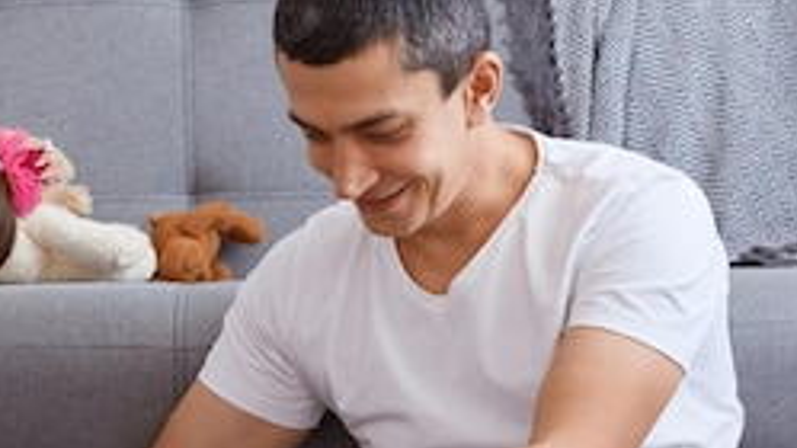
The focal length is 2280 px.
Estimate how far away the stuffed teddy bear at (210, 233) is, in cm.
276.0
